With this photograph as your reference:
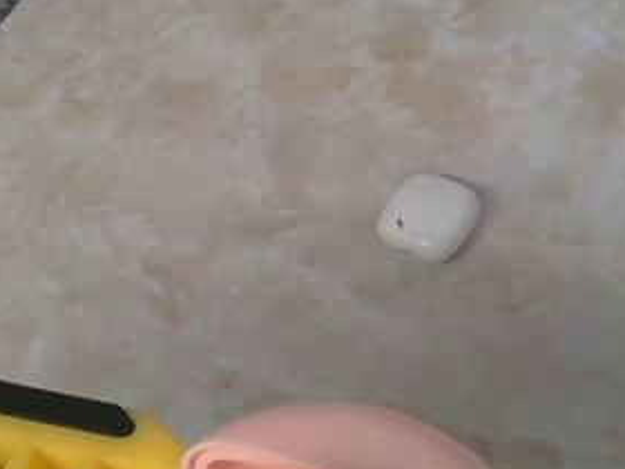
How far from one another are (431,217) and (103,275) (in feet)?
0.649

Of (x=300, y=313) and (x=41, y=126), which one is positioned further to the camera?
(x=41, y=126)

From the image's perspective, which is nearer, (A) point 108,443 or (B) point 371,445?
(B) point 371,445

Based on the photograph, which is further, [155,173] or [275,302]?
[155,173]

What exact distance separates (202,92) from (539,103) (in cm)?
21.7

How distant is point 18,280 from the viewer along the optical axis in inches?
20.90

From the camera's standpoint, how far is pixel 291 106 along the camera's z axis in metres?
0.549

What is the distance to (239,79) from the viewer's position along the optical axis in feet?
1.901

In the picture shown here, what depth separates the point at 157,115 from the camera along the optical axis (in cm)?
58.3

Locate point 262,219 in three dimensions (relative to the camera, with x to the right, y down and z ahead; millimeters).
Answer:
(-29, -8, 501)

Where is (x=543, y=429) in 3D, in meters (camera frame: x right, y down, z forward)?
(0.099, 0.084, 0.385)

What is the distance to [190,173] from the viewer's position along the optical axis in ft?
1.773

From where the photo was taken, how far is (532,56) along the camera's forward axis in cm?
51.5

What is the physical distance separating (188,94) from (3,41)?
209 millimetres

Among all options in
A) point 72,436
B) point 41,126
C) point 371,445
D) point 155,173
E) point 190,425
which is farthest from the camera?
point 41,126

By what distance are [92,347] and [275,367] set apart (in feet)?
0.368

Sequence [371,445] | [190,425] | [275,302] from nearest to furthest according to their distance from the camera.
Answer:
1. [371,445]
2. [190,425]
3. [275,302]

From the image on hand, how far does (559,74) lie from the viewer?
0.501 meters

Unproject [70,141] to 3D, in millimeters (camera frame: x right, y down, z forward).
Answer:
(-167, -63, 593)

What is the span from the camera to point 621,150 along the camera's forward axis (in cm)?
45.9

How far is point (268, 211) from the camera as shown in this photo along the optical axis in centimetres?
50.4

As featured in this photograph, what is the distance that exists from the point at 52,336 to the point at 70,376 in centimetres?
3.3

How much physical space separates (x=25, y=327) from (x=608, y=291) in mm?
320
